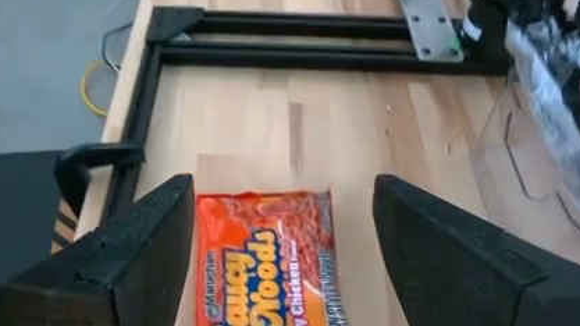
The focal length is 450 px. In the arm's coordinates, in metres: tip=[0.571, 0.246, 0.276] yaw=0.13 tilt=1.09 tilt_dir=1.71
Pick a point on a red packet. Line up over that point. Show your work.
Red packet: pixel (266, 276)
Going straight down, the gripper lands: below the picture
Error right in the picture ≈ -0.002 m
Error up in the picture ≈ 0.073 m
Picture right, in the arm's axes = (cos(yaw), sin(yaw)) = (cos(0.13), sin(0.13)) = (0.992, 0.130)
Picture up, in the arm's axes = (-sin(yaw), cos(yaw)) = (-0.130, 0.992)
Move = error right · picture right + error up · picture up = -0.002 · (0.992, 0.130) + 0.073 · (-0.130, 0.992) = (-0.011, 0.072) m
New position = tip + move = (0.571, 0.246) + (-0.011, 0.072) = (0.560, 0.318) m
Length of the move = √((-0.011)² + 0.072²) = 0.073 m
Lined up already (within 0.02 m)? 0.073 ≥ 0.02, so no
